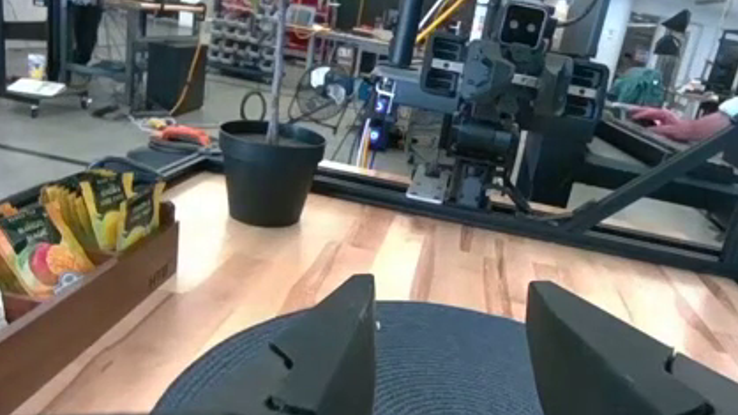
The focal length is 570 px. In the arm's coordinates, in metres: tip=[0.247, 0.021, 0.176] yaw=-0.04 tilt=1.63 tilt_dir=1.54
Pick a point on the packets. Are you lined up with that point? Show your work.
Packets: at (59, 228)
Spot straight below the gripper: below the image
Offset right in the image ≈ -0.222 m
Offset up in the image ≈ 0.248 m
Image right, in the arm's axes = (cos(yaw), sin(yaw)) = (cos(-0.04), sin(-0.04)) = (0.999, -0.040)
Image up, in the arm's axes = (-sin(yaw), cos(yaw)) = (0.040, 0.999)
Move = offset right * image right + offset up * image up = -0.222 * (0.999, -0.040) + 0.248 * (0.040, 0.999) = (-0.212, 0.257) m
Target = tip + move = (0.247, 0.021) + (-0.212, 0.257) = (0.035, 0.278) m
Distance to move = sqrt((-0.212)^2 + 0.257^2) = 0.333 m
Lined up (within 0.02 m)? 0.333 >= 0.02, so no
